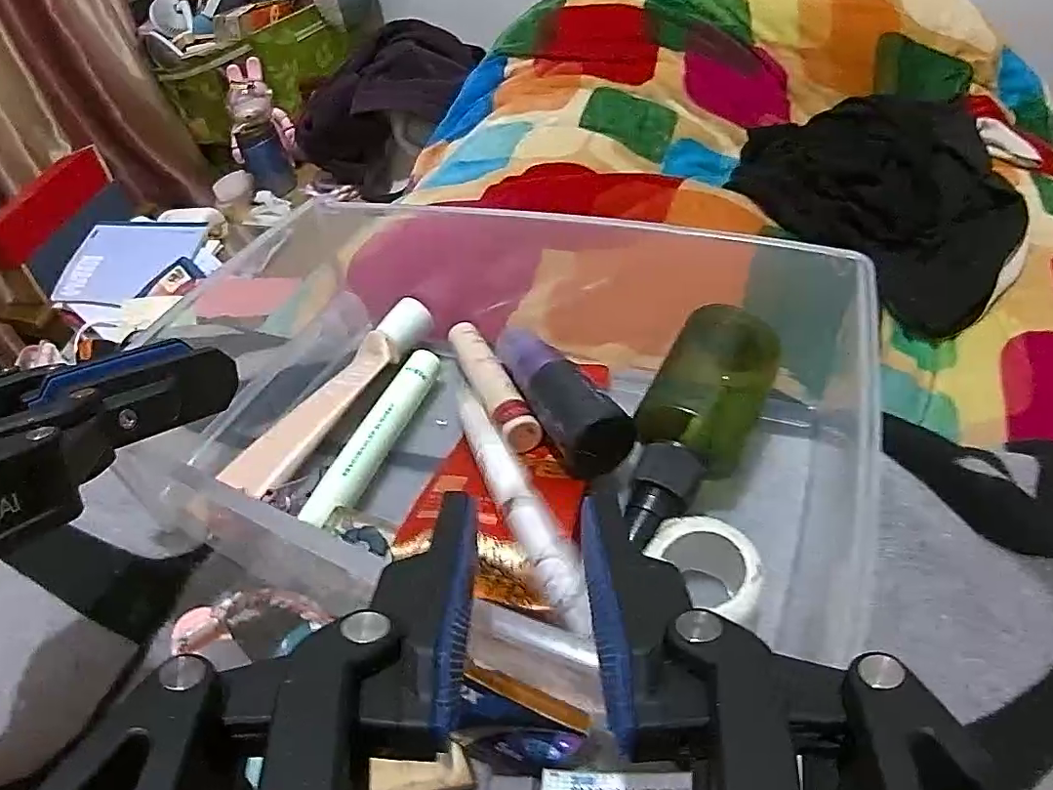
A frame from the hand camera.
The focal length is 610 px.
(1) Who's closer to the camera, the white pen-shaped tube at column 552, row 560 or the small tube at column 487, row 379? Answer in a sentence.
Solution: Of the white pen-shaped tube at column 552, row 560 and the small tube at column 487, row 379, nearest the camera position is the white pen-shaped tube.
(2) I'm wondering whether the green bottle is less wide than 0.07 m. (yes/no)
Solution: Yes.
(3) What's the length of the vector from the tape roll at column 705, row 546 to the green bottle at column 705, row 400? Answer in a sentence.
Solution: The direct distance between the tape roll at column 705, row 546 and the green bottle at column 705, row 400 works out to 0.049 m.
